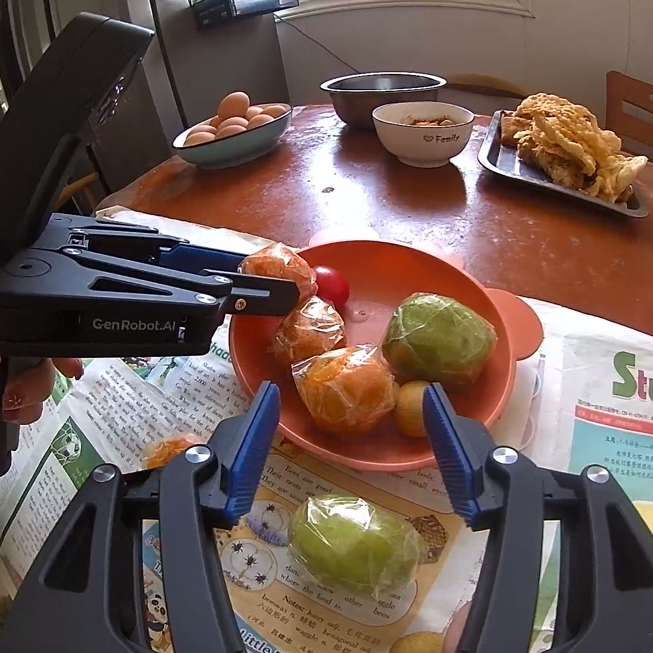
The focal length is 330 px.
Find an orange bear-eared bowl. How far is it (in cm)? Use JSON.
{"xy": [463, 287], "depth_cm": 18.6}
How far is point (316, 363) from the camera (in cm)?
14.4
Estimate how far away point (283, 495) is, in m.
0.140
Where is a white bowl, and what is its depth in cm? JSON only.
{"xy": [422, 132], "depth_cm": 29.0}
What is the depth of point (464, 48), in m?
0.816
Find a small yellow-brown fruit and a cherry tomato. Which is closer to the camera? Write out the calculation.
Small yellow-brown fruit: at (412, 408), depth ≈ 14.0 cm
Cherry tomato: at (331, 283), depth ≈ 19.8 cm
Depths: 14.0 < 19.8
Closer to the camera: small yellow-brown fruit
